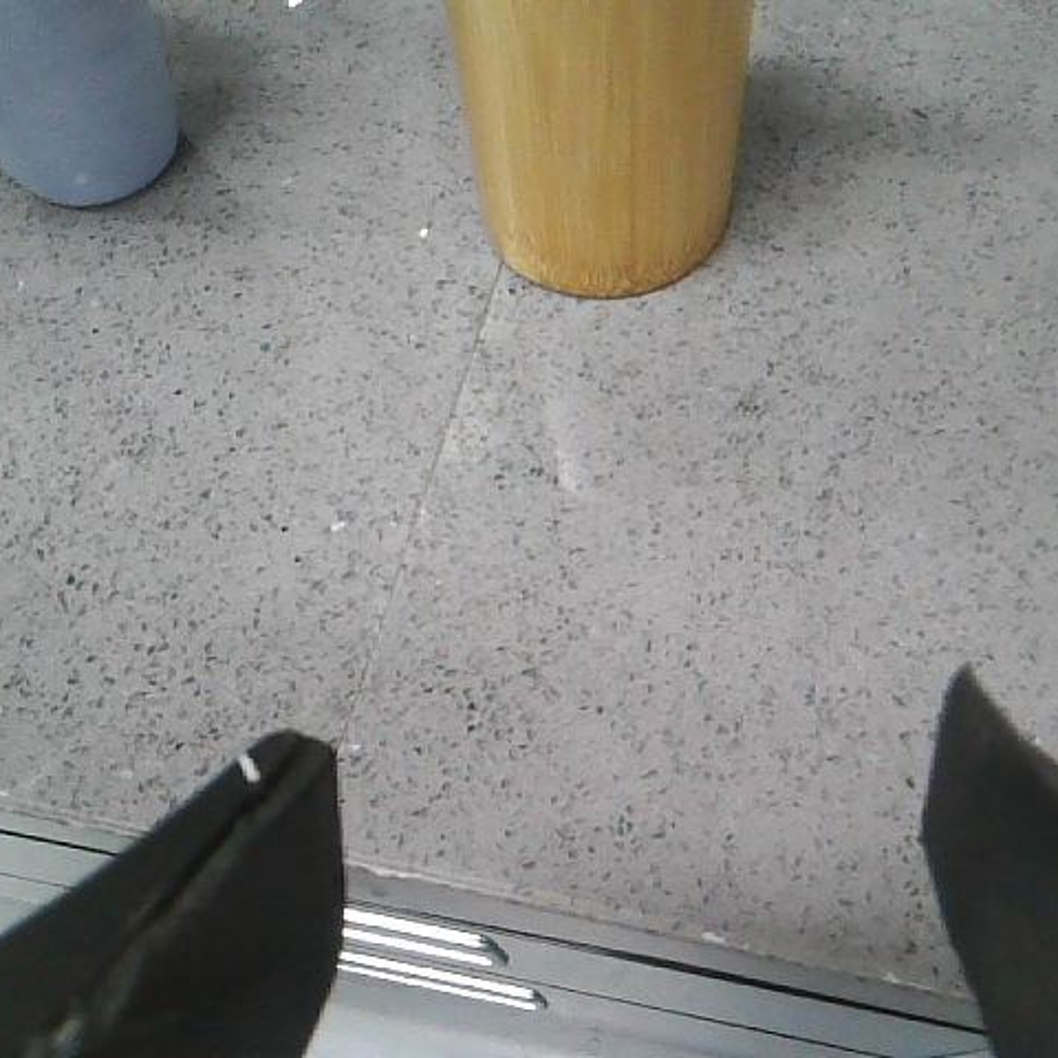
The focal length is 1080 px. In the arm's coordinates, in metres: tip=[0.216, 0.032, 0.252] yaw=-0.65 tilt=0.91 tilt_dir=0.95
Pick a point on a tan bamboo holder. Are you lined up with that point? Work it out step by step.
Tan bamboo holder: pixel (600, 100)
Where the gripper would land if it went straight down: (662, 991)
Error right in the picture ≈ -0.006 m
Error up in the picture ≈ 0.193 m
Picture right, in the arm's axes = (cos(yaw), sin(yaw)) = (cos(-0.65), sin(-0.65)) = (0.796, -0.605)
Picture up, in the arm's axes = (-sin(yaw), cos(yaw)) = (0.605, 0.796)
Move = error right × picture right + error up × picture up = -0.006 × (0.796, -0.605) + 0.193 × (0.605, 0.796) = (0.112, 0.157) m
New position = tip + move = (0.216, 0.032) + (0.112, 0.157) = (0.328, 0.189) m
Distance to move = √(0.112² + 0.157²) = 0.193 m
Lined up (within 0.02 m)? 0.193 ≥ 0.02, so no
